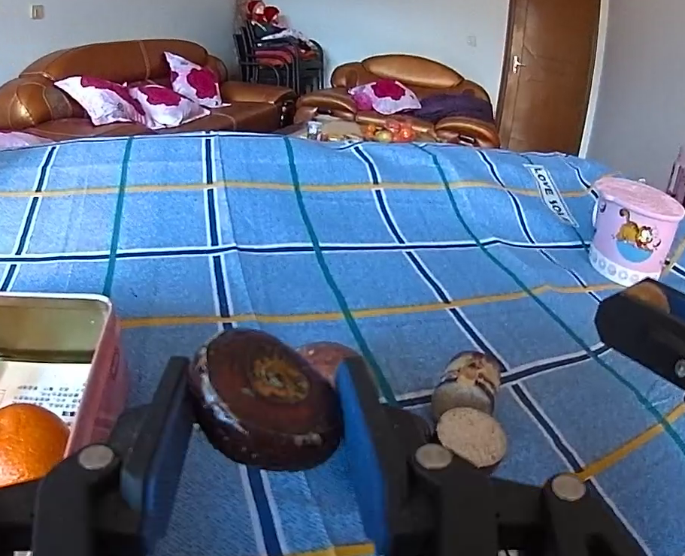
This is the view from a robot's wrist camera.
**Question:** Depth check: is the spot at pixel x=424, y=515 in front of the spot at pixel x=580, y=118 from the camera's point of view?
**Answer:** Yep.

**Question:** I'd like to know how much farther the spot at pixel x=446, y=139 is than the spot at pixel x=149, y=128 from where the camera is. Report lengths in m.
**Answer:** Around 0.93 meters.

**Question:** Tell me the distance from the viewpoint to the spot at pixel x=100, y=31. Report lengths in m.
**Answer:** Around 2.39 meters.

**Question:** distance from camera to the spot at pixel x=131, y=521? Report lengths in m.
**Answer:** Around 0.06 meters.

